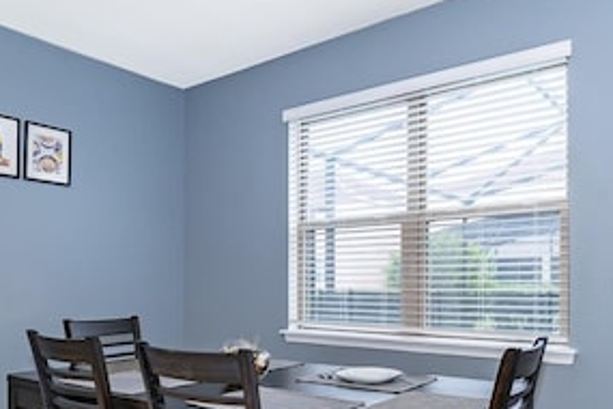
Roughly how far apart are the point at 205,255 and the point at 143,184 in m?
0.67

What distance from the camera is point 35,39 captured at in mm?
3625

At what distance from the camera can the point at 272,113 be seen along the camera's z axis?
3881 millimetres

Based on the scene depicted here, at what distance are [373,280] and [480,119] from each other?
3.55 ft

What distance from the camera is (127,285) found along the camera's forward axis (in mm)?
3939

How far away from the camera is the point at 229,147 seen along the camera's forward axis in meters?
4.12

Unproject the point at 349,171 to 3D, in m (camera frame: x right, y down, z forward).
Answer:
(0.27, -0.18, 3.48)

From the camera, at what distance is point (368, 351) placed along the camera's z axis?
3.14 meters

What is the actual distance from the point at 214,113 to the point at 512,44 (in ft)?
7.27

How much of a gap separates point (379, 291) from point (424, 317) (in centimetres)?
34

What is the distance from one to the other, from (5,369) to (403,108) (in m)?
2.73

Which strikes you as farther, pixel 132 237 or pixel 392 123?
pixel 132 237

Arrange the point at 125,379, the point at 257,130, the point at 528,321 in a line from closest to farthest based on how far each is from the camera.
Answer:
the point at 125,379 < the point at 528,321 < the point at 257,130

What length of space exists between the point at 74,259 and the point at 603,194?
10.1 ft

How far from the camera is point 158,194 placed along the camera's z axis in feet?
13.8

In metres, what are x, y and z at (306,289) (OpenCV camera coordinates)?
(0.01, 0.57, 3.64)

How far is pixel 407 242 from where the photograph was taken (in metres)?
3.15

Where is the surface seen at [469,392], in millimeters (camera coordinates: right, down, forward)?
(570, 658, 1877)

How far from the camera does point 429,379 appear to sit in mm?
2091

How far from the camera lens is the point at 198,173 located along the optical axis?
14.1 ft

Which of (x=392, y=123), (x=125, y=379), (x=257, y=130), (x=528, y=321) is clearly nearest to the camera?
(x=125, y=379)

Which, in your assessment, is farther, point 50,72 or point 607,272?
point 50,72

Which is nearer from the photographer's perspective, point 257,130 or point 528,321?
point 528,321
